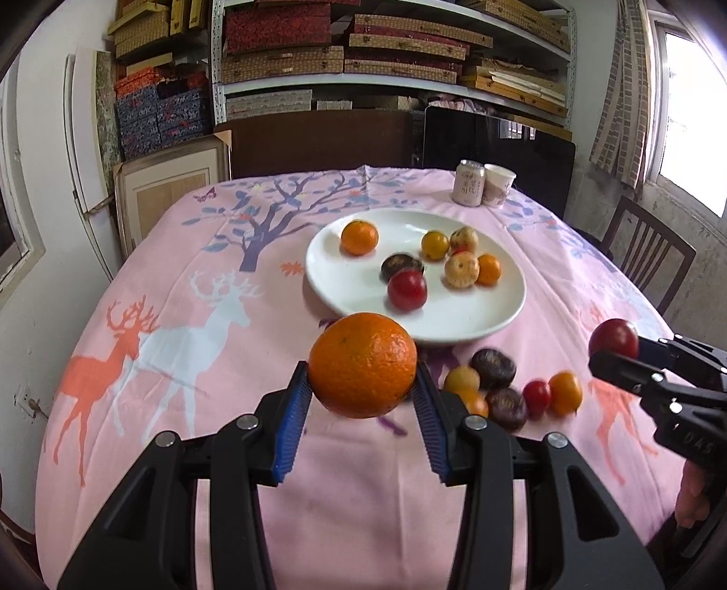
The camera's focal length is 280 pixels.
(1) Using depth, how far is point (x=254, y=80) from point (x=213, y=350)?
Solution: Estimated: 122.4 cm.
(2) How far away does point (x=500, y=246) sit from the point where this was shot?
Solution: Estimated at 34.8 cm.
(3) What margin of depth does point (x=334, y=207) have over point (x=213, y=350)?
Solution: 26.7 cm.
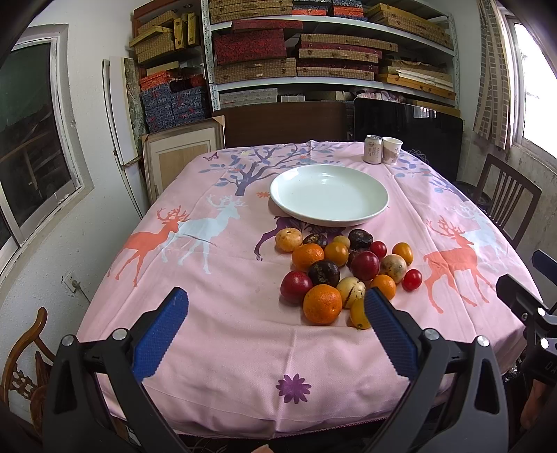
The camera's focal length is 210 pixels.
(4) Using depth, how far is point (x=290, y=77) from point (x=131, y=168)?
Solution: Estimated: 128.4 cm.
(5) How far away does point (x=131, y=168) sit from the point where this was shot?
Solution: Estimated at 127.7 cm.
(6) What margin of depth does point (x=179, y=158) have over point (x=290, y=77)?
Solution: 20.7 cm.
